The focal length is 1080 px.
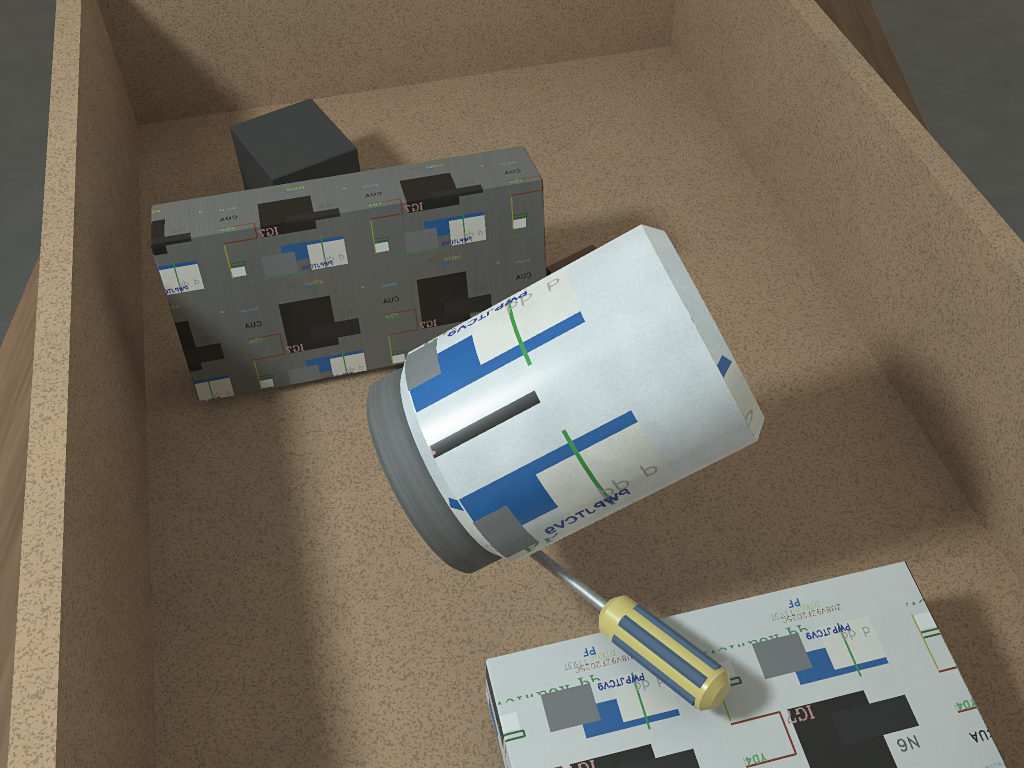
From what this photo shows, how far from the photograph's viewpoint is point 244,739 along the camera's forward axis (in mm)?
433

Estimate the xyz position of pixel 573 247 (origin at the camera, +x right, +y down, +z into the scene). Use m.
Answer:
(0.036, -0.080, 0.629)

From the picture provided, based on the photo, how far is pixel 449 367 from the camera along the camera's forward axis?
0.374 m

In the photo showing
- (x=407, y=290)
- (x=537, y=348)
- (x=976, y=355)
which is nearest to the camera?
(x=537, y=348)

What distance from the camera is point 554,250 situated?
0.627 metres

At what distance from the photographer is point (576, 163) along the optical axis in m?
0.682

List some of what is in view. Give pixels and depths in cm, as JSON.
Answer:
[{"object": "screwdriver", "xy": [652, 643], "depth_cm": 38.5}, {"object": "box", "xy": [345, 266], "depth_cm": 51.7}]

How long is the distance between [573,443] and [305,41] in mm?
448

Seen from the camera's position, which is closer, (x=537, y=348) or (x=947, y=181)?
(x=537, y=348)

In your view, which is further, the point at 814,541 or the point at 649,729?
the point at 814,541

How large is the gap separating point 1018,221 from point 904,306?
1.190 m

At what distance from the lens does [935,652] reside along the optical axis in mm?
406

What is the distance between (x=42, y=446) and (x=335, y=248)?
0.570ft

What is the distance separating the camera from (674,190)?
0.663m

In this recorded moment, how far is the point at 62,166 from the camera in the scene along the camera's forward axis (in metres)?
0.494

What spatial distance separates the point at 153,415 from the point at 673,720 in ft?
1.004

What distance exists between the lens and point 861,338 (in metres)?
0.577

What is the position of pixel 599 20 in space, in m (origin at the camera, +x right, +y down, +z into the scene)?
(0.060, -0.251, 0.743)
